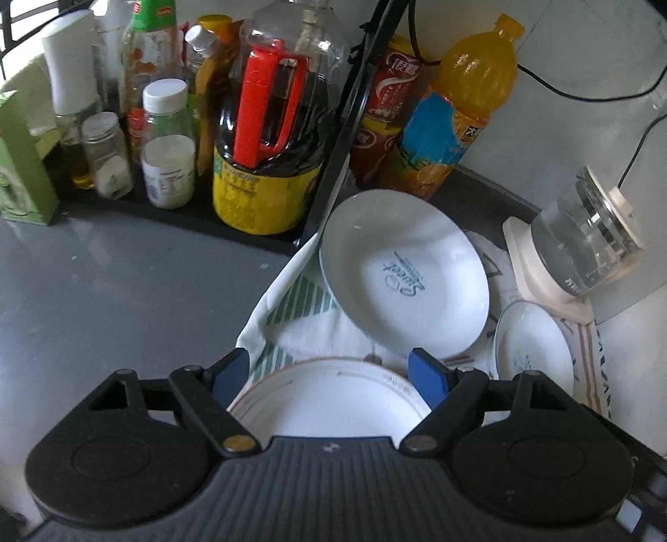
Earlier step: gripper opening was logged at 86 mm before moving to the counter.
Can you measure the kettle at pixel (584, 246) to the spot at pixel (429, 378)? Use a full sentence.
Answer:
The spot at pixel (429, 378) lies at a distance from the kettle at pixel (584, 246) of about 35.5 cm.
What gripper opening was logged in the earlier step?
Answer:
86 mm
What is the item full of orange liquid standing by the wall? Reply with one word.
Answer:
Bottle
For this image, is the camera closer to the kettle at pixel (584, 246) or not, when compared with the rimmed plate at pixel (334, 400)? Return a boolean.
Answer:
false
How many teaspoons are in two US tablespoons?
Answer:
There are six teaspoons in two US tablespoons.
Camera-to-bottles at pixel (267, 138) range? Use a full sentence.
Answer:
Looking through the camera, the bottles at pixel (267, 138) are about 20.9 cm away.
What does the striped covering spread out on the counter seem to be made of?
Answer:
Woven fabric
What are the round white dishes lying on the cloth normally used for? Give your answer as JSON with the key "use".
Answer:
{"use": "serving food"}
